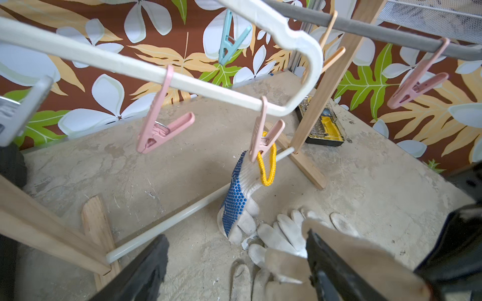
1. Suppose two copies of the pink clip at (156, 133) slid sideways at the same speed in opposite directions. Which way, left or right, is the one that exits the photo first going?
left
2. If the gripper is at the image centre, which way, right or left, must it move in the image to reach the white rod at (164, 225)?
left
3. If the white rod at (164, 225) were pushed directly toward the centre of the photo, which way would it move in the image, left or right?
right
